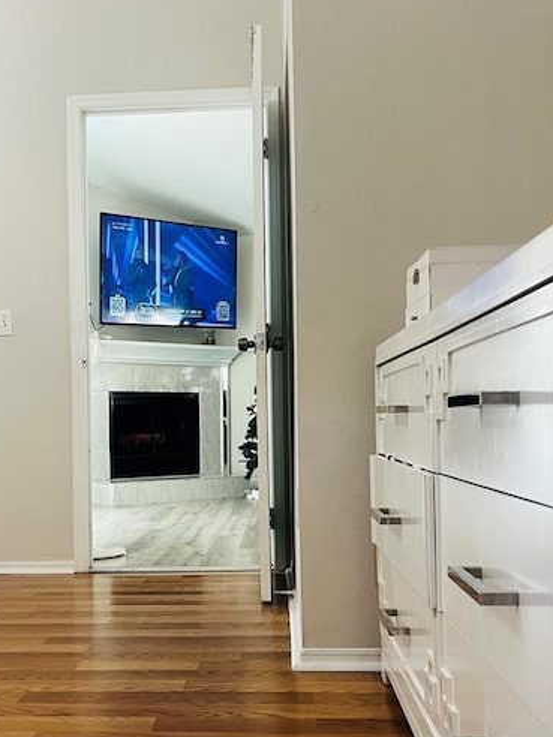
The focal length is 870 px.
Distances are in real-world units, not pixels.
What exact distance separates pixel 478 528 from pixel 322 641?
4.00 ft

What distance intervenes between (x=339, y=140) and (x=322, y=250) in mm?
270

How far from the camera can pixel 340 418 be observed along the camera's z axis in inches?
85.8

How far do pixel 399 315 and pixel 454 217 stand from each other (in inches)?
10.4

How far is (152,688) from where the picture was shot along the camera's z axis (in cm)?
202

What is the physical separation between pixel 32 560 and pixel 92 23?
2.34 metres

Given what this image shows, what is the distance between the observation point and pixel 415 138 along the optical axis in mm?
2171

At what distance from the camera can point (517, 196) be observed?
2151 mm

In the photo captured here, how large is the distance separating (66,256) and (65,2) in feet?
3.63

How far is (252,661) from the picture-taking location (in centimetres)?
225

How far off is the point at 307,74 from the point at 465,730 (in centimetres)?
159

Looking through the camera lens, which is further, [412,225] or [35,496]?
[35,496]

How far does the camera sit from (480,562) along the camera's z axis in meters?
1.04

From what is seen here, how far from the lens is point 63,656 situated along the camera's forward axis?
2.30 m

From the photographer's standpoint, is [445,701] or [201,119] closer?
[445,701]

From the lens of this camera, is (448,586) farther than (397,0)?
No

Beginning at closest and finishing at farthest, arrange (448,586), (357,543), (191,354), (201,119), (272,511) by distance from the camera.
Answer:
(448,586) → (357,543) → (272,511) → (201,119) → (191,354)

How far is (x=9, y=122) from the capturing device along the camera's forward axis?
3.77 metres

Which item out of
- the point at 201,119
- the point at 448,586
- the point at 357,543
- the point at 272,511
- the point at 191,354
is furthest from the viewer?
the point at 191,354

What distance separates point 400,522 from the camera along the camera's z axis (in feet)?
5.34

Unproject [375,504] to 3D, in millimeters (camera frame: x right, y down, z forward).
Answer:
(222, 309, 2000)

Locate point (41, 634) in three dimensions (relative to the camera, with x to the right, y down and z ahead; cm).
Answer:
(-71, 81, 256)

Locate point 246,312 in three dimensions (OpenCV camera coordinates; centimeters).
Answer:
(-28, -50, 788)
